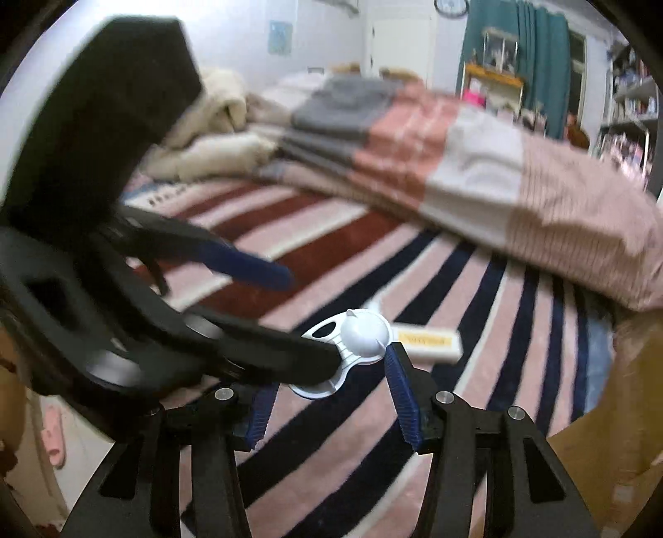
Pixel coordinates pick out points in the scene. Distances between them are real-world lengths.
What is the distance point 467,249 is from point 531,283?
0.138m

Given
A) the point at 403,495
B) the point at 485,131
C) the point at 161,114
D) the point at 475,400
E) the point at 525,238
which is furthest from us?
the point at 485,131

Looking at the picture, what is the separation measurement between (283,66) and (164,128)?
2.649 meters

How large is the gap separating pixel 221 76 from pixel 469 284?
2.594ft

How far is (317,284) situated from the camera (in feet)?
1.025

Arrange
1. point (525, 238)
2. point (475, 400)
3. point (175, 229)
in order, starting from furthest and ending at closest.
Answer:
point (525, 238), point (475, 400), point (175, 229)

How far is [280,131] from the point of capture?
532 millimetres

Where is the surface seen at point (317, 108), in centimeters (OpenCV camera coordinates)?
(-3.1, -41.3, 50.2)

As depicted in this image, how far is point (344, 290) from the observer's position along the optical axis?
12.17 inches

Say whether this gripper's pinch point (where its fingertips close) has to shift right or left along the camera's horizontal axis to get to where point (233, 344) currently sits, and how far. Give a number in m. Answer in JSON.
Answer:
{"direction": "left", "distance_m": 0.025}

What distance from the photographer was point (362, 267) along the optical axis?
345mm

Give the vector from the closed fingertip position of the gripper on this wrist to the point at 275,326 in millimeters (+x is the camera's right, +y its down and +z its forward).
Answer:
(-59, 9, 131)

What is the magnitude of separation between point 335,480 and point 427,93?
717 millimetres

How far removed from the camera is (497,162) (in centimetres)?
34.4

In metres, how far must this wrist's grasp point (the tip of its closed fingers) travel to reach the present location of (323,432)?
0.102

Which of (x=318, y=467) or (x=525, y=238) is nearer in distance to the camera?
(x=318, y=467)

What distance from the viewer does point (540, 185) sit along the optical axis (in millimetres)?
303

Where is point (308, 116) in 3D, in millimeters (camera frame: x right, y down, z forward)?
(-51, -384, 497)

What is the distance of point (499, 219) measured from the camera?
0.347 meters

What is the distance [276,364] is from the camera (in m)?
0.062

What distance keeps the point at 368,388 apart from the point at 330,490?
0.100m

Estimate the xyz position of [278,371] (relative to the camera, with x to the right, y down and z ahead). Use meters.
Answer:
(-0.013, 0.023, 0.062)

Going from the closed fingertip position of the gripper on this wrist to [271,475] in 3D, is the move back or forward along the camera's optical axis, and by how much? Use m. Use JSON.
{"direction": "forward", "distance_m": 0.022}

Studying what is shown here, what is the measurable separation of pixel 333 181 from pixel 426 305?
0.325m

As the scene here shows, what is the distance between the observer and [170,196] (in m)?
0.511

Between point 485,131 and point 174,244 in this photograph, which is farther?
point 485,131

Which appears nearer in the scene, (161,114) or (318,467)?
(161,114)
